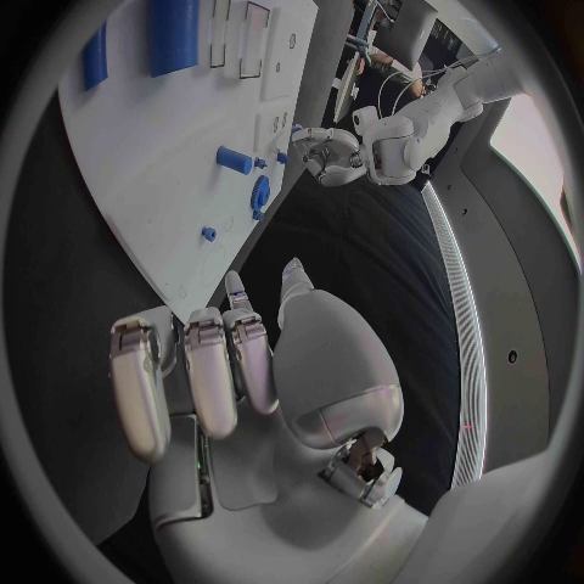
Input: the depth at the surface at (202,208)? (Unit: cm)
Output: About 15.7 cm.
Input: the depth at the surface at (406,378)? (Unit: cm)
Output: About 71.7 cm.
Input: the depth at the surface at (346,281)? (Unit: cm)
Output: About 84.9 cm.
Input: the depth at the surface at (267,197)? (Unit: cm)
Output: About 31.7 cm.
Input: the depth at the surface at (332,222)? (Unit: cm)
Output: About 101.3 cm.
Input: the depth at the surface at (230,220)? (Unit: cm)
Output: About 25.2 cm.
